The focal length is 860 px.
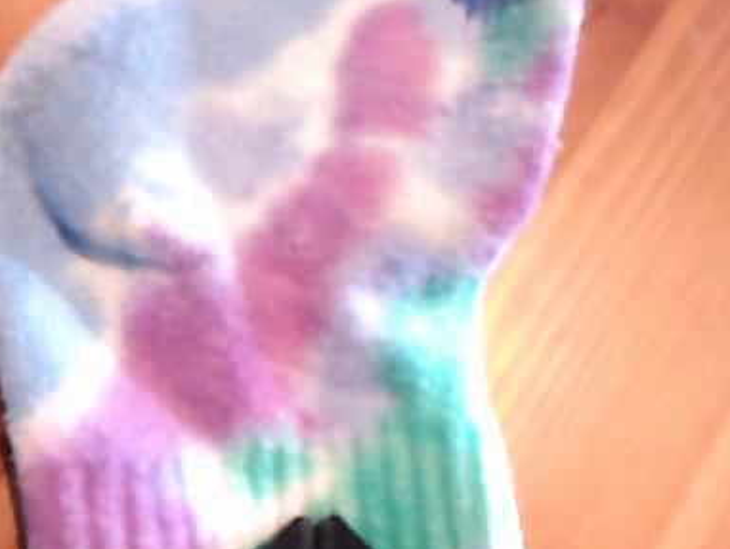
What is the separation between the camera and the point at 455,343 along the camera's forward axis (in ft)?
0.416

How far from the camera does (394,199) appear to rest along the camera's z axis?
0.130 metres

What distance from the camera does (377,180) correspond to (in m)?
0.131

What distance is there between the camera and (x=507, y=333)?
13.8 centimetres

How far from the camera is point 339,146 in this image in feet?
0.434

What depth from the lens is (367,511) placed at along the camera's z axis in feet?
0.399

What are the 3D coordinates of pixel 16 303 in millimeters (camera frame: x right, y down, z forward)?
(-49, 4, 119)

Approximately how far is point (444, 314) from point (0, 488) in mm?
69

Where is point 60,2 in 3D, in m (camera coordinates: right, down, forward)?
(-0.046, -0.041, 0.132)

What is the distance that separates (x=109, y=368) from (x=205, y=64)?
49 millimetres

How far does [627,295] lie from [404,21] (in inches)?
2.20

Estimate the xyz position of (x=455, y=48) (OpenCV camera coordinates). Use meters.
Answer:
(0.014, -0.034, 0.138)

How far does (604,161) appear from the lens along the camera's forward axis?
0.483 ft

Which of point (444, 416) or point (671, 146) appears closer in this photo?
point (444, 416)

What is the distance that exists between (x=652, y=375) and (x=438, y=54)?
61 mm

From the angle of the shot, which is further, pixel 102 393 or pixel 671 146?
pixel 671 146

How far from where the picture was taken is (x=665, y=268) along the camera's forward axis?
0.146 meters

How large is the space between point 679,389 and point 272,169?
7.4cm

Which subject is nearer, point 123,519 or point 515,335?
point 123,519

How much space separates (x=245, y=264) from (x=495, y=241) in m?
0.037

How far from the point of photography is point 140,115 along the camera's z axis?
5.11 inches
